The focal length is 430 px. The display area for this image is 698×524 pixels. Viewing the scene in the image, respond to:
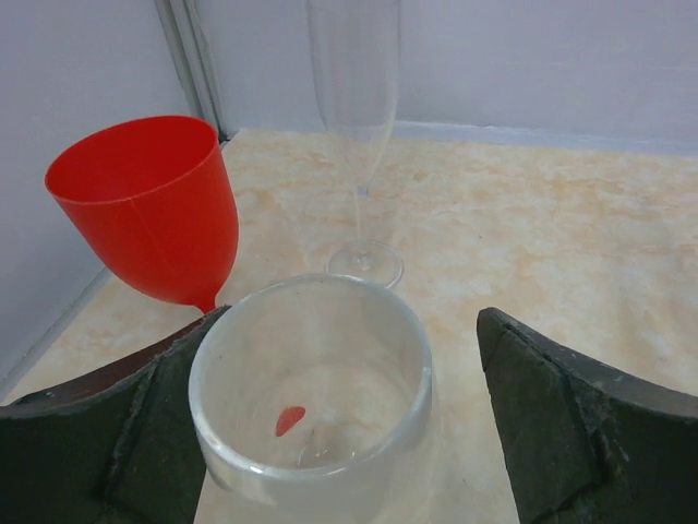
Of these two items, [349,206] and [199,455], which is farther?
[349,206]

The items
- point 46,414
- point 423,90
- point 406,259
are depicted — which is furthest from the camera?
point 423,90

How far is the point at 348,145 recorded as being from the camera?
0.918 ft

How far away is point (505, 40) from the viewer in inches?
19.07

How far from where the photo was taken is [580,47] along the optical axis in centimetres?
47.1

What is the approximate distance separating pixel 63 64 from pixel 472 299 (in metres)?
0.419

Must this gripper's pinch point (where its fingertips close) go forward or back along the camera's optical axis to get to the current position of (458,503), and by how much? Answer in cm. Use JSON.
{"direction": "forward", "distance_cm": 8.7}

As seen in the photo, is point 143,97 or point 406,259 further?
point 143,97

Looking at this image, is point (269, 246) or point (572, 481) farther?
point (269, 246)

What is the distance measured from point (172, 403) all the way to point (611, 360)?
30.1cm

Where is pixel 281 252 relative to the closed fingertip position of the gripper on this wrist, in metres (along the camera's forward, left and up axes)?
(0.250, 0.069, 0.029)

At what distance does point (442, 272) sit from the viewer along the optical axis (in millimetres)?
370

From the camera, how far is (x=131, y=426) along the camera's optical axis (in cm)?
8.1

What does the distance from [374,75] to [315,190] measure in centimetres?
23.6

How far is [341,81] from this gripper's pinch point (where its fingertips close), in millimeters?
158

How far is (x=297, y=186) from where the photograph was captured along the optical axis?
48.1cm

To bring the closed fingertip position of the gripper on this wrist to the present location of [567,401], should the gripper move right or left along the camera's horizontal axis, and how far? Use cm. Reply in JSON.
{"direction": "right", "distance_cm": 4.2}

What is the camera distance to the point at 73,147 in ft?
0.721

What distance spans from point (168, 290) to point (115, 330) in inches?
5.92

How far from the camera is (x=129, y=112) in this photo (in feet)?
1.537

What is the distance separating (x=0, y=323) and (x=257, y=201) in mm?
250

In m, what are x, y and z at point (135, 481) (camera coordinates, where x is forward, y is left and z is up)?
(0.083, 0.043, -0.043)

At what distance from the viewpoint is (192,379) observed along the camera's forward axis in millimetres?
102

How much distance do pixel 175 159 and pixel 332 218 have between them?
0.207 metres

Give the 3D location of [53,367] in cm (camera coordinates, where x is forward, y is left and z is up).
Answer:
(31.8, 22.7, -7.9)

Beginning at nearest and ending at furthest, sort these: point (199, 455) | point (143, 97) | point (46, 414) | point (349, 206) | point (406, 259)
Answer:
point (46, 414) < point (199, 455) < point (406, 259) < point (349, 206) < point (143, 97)

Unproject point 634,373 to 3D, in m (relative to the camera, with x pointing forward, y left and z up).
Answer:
(0.290, -0.192, -0.076)
